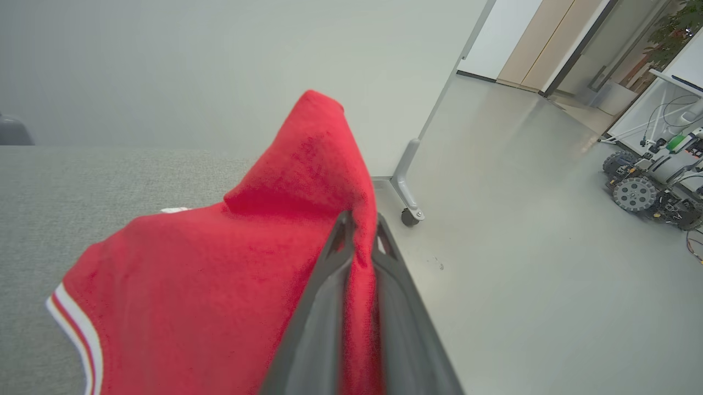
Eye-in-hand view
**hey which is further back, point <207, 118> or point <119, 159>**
Point <207, 118> lies farther out.

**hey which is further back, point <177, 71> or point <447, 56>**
Point <447, 56> lies farther out.

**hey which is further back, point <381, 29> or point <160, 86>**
Point <381, 29> lies farther out.

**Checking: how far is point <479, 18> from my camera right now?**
Around 68cm.

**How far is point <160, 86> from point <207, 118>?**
Best guess: 11cm.

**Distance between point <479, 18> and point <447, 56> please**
Around 11cm, point to point.

